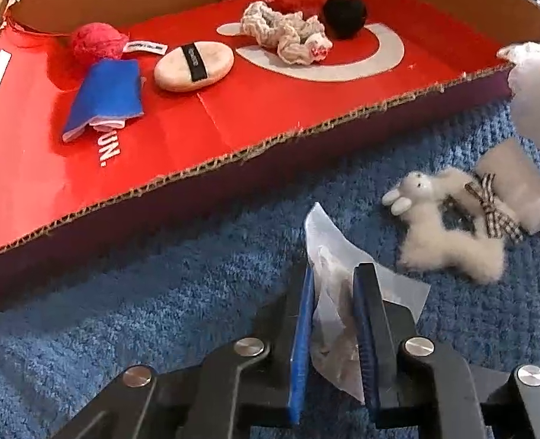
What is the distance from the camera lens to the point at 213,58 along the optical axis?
0.217 metres

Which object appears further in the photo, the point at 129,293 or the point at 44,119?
the point at 44,119

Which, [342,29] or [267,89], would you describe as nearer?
[267,89]

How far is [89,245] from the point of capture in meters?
0.134

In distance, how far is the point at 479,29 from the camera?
0.217 m

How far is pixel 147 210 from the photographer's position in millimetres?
131

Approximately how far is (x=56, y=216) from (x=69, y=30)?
22.1 centimetres

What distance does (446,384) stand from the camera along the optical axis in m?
0.062

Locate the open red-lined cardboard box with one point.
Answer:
[228, 142]

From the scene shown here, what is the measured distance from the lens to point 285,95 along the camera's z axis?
0.211m

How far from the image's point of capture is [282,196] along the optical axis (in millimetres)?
167

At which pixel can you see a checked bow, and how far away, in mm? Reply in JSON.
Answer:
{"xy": [489, 196], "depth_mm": 148}

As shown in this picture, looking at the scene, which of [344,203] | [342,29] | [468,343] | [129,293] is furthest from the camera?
[342,29]

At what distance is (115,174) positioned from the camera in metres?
0.179

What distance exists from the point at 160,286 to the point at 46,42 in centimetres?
26.6

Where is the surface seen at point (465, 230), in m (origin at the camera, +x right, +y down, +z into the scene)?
(0.083, 0.006, 0.141)

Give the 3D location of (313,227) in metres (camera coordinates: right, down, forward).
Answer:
(0.018, 0.003, 0.149)

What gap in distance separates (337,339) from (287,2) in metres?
0.273

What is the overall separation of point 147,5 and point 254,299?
11.81 inches
